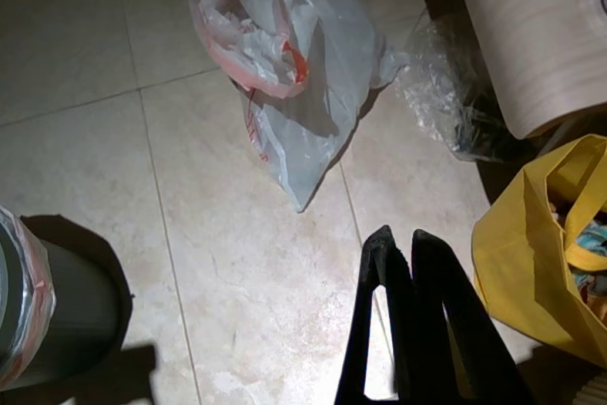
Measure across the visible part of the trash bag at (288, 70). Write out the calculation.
Actual size ≈ 23.4 cm
Endpoints: (242, 100), (370, 20)
Size in pixels = √((370 - 242)² + (100 - 20)²) = 151 px
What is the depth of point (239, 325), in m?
0.79
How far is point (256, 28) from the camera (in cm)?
67.5
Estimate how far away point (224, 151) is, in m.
0.83
